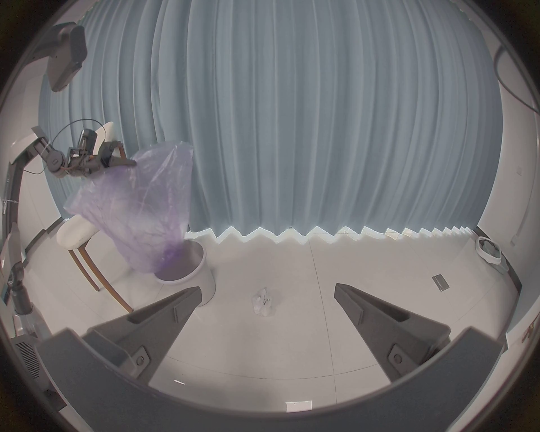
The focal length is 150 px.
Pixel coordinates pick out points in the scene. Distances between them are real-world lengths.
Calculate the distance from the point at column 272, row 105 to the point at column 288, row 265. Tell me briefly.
Somewhere around 77.3 centimeters.
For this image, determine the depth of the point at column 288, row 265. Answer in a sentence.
The depth is 73.3 centimeters.
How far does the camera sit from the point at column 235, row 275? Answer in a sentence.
It's roughly 69.3 centimeters from the lens.
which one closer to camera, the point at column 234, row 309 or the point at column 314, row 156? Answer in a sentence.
The point at column 234, row 309 is closer to the camera.
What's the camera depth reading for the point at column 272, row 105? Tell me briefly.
Close to 54.0 centimeters.
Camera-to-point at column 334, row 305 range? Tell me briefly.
About 53.0 centimeters from the camera.
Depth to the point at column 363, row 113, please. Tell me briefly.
50.2 centimeters from the camera.
